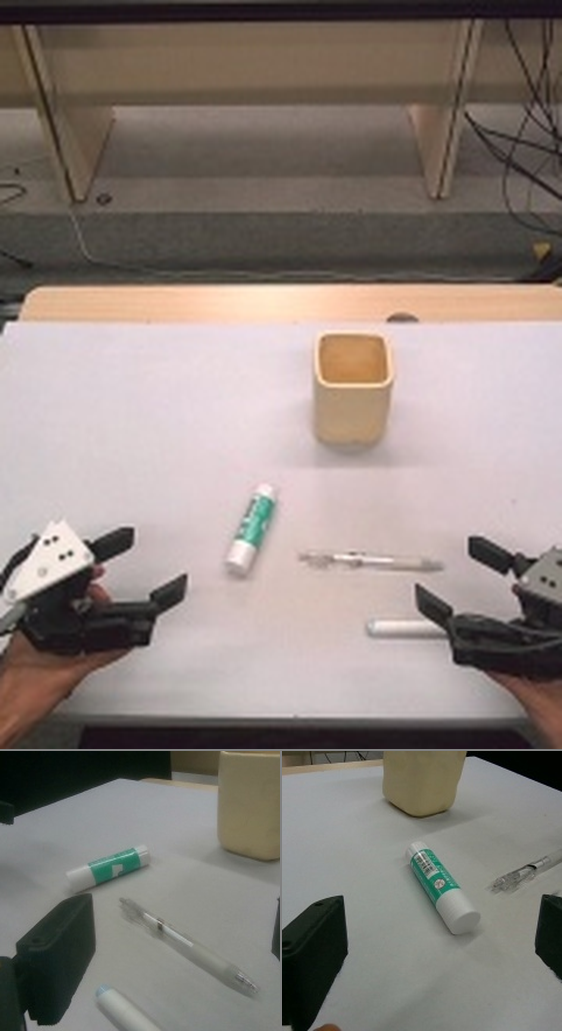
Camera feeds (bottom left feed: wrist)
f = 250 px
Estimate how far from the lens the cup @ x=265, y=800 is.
24.2 centimetres
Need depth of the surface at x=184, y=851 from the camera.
32.4 centimetres
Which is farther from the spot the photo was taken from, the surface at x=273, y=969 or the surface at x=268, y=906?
the surface at x=268, y=906
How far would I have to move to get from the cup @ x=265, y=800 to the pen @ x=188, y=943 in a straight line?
16.4 centimetres
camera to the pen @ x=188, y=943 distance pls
19.6 centimetres
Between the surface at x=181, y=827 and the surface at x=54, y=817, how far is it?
25.7 centimetres
